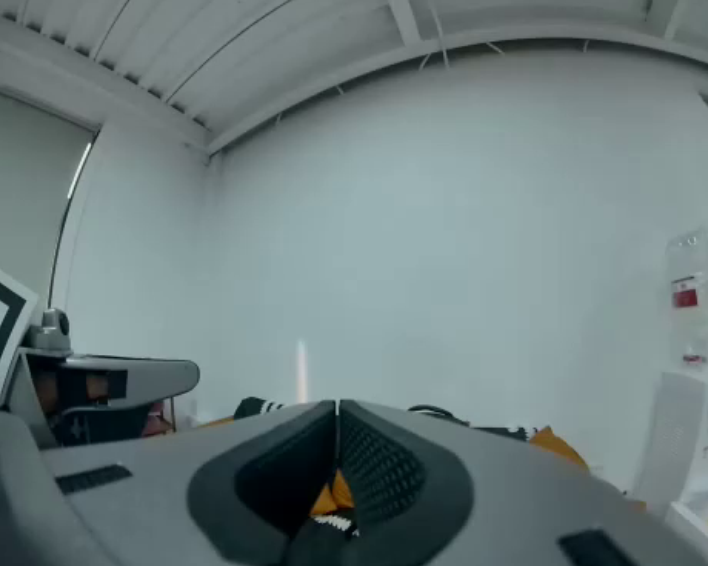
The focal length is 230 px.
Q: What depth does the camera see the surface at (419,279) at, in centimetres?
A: 103.9 cm.
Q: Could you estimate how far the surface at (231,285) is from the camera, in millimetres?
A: I'd estimate 1497 mm.
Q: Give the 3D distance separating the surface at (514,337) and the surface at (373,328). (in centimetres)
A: 61.5 cm
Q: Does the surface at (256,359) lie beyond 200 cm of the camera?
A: no
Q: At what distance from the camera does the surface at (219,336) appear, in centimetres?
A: Roughly 147.2 cm.
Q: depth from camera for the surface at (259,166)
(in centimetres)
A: Somewhere near 158.6 cm.
